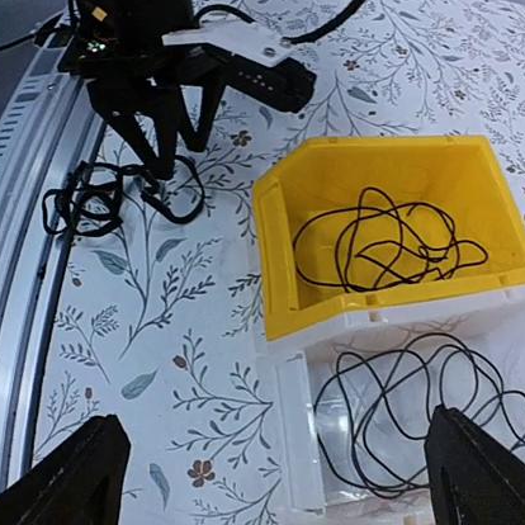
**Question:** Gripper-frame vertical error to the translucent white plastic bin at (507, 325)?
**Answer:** Down 90 millimetres

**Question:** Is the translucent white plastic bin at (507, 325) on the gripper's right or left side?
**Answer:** Right

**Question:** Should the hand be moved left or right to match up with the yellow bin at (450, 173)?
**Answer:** Right

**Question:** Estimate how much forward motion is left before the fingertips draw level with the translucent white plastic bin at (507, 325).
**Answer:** ~141 millimetres

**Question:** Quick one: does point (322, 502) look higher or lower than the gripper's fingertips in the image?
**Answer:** Lower

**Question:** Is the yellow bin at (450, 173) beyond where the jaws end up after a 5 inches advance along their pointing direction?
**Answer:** Yes

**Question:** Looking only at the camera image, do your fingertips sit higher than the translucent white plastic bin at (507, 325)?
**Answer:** No

